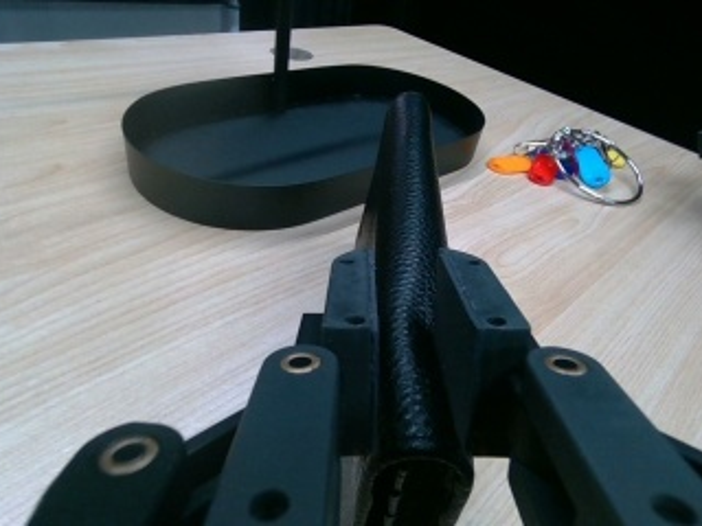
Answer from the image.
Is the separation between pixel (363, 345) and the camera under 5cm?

no

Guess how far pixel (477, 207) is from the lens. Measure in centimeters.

about 34.3cm

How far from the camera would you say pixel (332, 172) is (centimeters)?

about 34.6cm

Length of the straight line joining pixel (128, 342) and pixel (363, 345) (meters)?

about 0.161m

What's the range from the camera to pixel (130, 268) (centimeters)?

about 23.9cm

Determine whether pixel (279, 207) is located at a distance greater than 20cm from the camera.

yes

